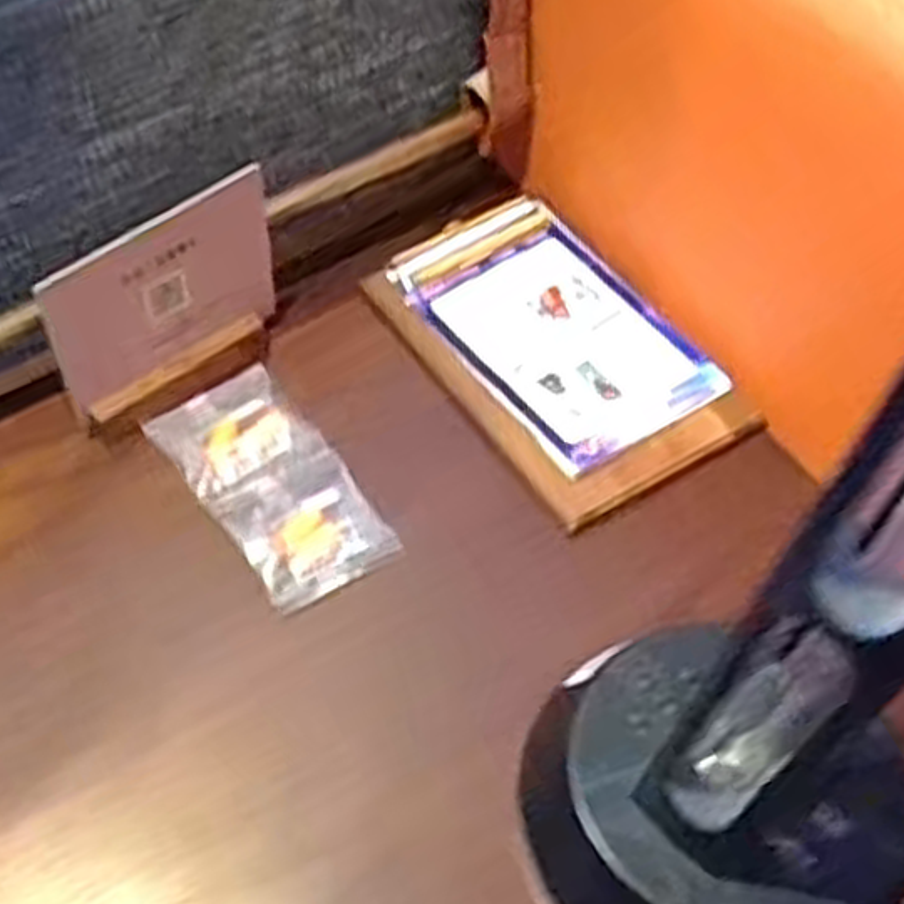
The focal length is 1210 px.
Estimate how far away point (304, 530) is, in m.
0.558
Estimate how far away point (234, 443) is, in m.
0.582
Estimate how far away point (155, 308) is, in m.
0.559
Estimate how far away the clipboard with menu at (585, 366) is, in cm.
60.7
